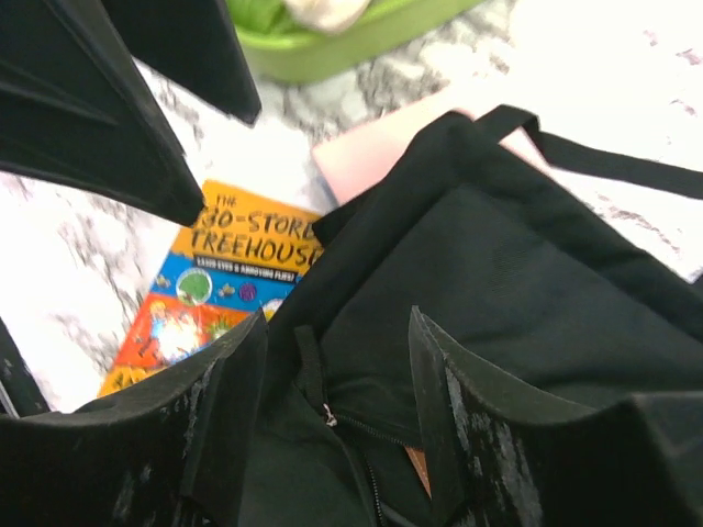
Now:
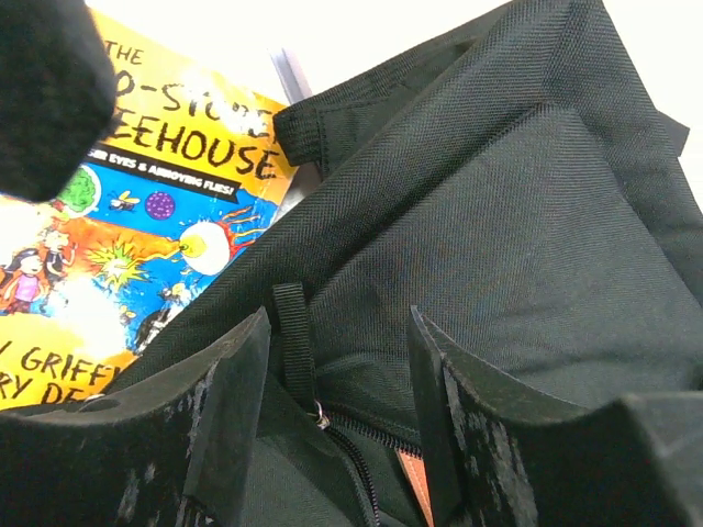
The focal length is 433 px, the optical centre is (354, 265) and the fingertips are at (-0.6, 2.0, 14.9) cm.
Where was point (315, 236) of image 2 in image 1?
[322, 289]
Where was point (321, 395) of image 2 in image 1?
[330, 402]
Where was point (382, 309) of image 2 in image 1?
[374, 341]
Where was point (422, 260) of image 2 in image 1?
[395, 300]
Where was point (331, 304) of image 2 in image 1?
[336, 339]
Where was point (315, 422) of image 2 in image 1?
[325, 421]
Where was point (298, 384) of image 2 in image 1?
[313, 395]
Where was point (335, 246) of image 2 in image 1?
[335, 296]
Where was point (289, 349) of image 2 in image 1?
[306, 371]
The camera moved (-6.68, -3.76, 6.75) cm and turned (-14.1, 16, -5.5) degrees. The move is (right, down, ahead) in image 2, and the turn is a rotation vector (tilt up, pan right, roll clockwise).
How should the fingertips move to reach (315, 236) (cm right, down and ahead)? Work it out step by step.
Match in image 1: (322, 289)
Lens distortion: small
With the camera's turn undone = (322, 289) rotated by (14.1, -16, 5.5) degrees = (195, 169)
Parallax in x = 195 - 315 = -120 px
Pixels from centre = 195 - 354 = -159 px
Depth = (focal length * move right - pixels from centre * move ahead) / parallax = (433 * (-6.68) - (-159) * 6.75) / (-120) = (-2892.44 - (-1073.25)) / (-120) = -1819.19 / (-120) = 15.2 cm
Right of the camera = (x - centre x) * depth / focal length = (315 - 354) * 15.2 / 433 = -1.4 cm
Down from the camera = (y - centre y) * depth / focal length = (236 - 265) * 15.2 / 433 = -1.0 cm
Offset = (right, down, depth) - fingertips = (-1.4, -1.0, 15.2) - (-0.6, 2.0, 14.9) = (-0.8, -3.0, 0.3) cm
Between the fingers? no
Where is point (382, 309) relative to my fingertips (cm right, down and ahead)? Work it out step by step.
Match in image 1: (374, 341)
Lens distortion: small
With the camera's turn undone = (374, 341) rotated by (14.1, -16, 5.5) degrees = (249, 229)
Parallax in x = 249 - 382 = -133 px
Pixels from centre = 249 - 354 = -105 px
Depth = (focal length * move right - pixels from centre * move ahead) / parallax = (433 * (-6.68) - (-105) * 6.75) / (-133) = (-2892.44 - (-708.75)) / (-133) = -2183.69 / (-133) = 16.4 cm
Right of the camera = (x - centre x) * depth / focal length = (382 - 354) * 16.4 / 433 = 1.1 cm
Down from the camera = (y - centre y) * depth / focal length = (309 - 265) * 16.4 / 433 = 1.7 cm
Offset = (right, down, depth) - fingertips = (1.1, 1.7, 16.4) - (-0.6, 2.0, 14.9) = (1.7, -0.3, 1.5) cm
Between the fingers? maybe
